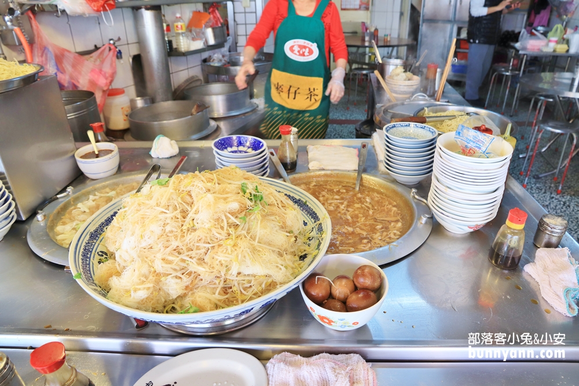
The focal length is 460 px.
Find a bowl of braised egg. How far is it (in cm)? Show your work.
Location: (344, 291)
Edge pixels: (304, 300), (387, 282)
Apparent size = √((387 - 304)² + (300 - 282)²) = 85 px
Physical size ≈ 12.6 cm
Distance = focal length × physical size / apparent size = 460 × 12.6 / 85 = 68.2 cm
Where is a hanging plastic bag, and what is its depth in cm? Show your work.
Location: (76, 65)
Edge pixels: (33, 44), (112, 83)
Apparent size = √((112 - 33)² + (83 - 44)²) = 88 px
Physical size ≈ 31.1 cm
Distance = focal length × physical size / apparent size = 460 × 31.1 / 88 = 162.6 cm
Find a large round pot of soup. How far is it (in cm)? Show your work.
Location: (369, 214)
Edge pixels: (289, 177), (425, 240)
Apparent size = √((425 - 289)² + (240 - 177)²) = 150 px
Physical size ≈ 31.2 cm
Distance = focal length × physical size / apparent size = 460 × 31.2 / 150 = 95.7 cm
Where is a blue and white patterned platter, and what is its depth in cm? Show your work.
Location: (98, 251)
Edge pixels: (73, 272), (328, 244)
Apparent size = √((328 - 73)² + (272 - 244)²) = 257 px
Physical size ≈ 40.0 cm
Distance = focal length × physical size / apparent size = 460 × 40.0 / 257 = 71.6 cm
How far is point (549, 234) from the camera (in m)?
0.812
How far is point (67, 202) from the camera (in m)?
0.993
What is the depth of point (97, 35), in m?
1.858
